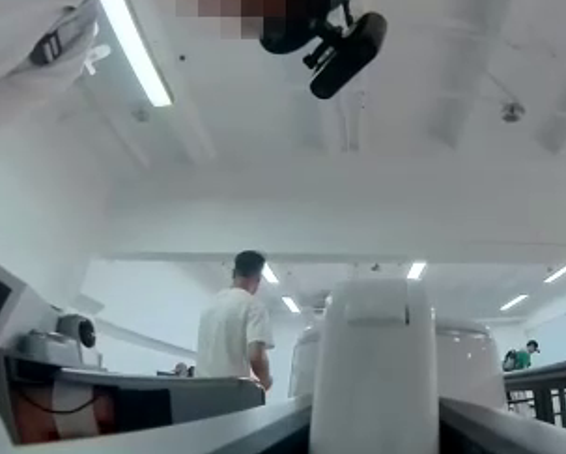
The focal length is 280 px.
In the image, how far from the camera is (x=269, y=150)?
3.486 metres

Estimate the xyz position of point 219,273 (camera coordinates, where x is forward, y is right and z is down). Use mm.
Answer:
(6107, -1357, 958)

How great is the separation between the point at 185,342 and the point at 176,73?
14.237ft

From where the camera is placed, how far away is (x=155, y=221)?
3372 millimetres

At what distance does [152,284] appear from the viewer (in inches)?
171.98

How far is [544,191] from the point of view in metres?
2.379

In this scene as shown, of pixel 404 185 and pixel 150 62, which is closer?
pixel 150 62

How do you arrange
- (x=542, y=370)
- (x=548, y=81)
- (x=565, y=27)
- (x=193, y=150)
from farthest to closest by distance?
(x=193, y=150) → (x=548, y=81) → (x=565, y=27) → (x=542, y=370)

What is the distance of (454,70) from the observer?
217.2cm

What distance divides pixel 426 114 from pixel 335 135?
1032 millimetres

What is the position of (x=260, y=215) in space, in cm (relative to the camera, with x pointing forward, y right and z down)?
(307.4, -23.8, -11.9)

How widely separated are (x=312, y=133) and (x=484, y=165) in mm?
2084

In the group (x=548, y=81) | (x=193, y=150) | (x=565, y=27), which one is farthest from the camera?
(x=193, y=150)

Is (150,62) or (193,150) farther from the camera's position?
(193,150)

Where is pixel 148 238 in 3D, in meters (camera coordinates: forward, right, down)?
(3.284, -1.534, 0.106)

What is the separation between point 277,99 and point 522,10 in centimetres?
244.3

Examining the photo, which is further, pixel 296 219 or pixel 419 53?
pixel 296 219

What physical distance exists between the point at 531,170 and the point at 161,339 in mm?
5942

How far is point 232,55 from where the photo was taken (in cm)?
251.3

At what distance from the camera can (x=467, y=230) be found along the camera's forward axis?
2443mm

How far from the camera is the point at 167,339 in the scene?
4624mm

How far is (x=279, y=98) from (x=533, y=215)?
307.9 cm

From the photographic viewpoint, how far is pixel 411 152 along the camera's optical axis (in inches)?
118.70
